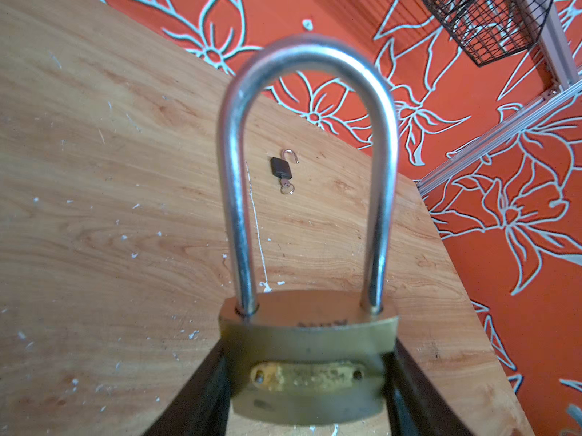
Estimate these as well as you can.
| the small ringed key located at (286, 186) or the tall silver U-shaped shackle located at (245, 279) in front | The tall silver U-shaped shackle. |
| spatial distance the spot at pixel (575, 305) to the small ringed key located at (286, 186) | 0.633 m. |
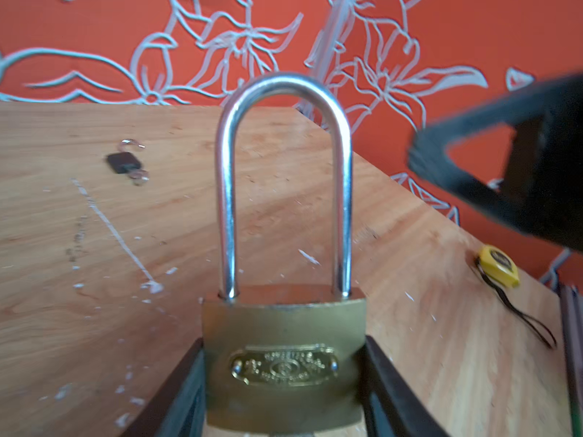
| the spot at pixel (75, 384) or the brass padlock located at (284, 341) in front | The brass padlock located at (284, 341). |
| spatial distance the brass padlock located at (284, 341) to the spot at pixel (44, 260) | 0.242 m. |
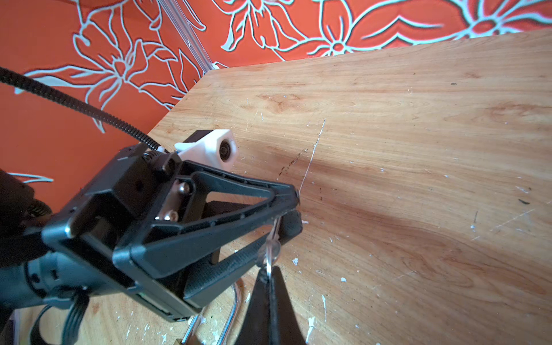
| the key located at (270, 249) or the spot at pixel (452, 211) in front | The key located at (270, 249). |
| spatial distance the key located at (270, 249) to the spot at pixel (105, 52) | 0.703 m. |
